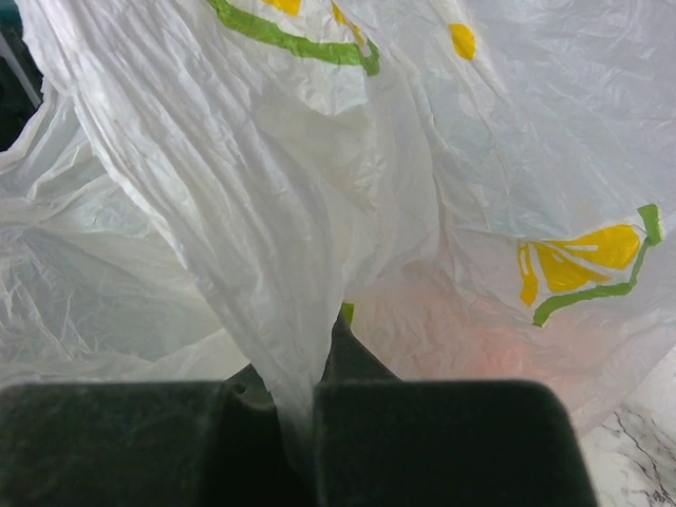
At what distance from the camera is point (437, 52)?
219mm

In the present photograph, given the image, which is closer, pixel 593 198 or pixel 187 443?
pixel 187 443

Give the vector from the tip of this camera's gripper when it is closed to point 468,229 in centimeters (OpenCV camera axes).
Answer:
(7.1, -3.3, 6.2)

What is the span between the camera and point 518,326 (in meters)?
0.21

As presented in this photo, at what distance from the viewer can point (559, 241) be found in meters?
0.20

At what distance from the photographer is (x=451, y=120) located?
0.21 meters

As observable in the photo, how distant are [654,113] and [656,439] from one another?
0.16 metres

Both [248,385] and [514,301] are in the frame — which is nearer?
[248,385]

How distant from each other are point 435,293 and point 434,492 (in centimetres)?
17.8

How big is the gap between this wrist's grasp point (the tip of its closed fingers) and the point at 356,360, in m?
0.06

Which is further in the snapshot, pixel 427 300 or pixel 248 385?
pixel 427 300

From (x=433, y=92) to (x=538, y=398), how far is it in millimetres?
209

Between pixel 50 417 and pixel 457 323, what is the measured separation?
0.19m

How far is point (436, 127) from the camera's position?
214mm

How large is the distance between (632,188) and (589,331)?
73 mm

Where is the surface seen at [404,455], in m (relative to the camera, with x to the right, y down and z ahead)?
(0.005, 0.015, 0.030)

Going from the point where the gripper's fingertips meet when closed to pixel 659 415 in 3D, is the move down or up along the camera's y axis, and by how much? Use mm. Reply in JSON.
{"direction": "down", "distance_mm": 60}

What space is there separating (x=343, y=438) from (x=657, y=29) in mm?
260

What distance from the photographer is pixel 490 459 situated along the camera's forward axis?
3.0 centimetres

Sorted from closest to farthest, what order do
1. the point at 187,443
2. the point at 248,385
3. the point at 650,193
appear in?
the point at 187,443
the point at 248,385
the point at 650,193

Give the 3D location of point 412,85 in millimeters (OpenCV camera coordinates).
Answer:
(37, -88, 213)

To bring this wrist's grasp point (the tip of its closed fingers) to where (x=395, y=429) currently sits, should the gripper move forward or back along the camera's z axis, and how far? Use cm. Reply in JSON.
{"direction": "back", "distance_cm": 11.8}

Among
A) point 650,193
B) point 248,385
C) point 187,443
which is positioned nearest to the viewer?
point 187,443

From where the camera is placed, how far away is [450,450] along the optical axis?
30 millimetres

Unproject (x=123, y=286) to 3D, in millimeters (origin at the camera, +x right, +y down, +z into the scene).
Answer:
(-109, 16, 207)

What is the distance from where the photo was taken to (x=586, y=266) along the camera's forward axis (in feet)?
0.66

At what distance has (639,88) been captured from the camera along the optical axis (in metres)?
0.20
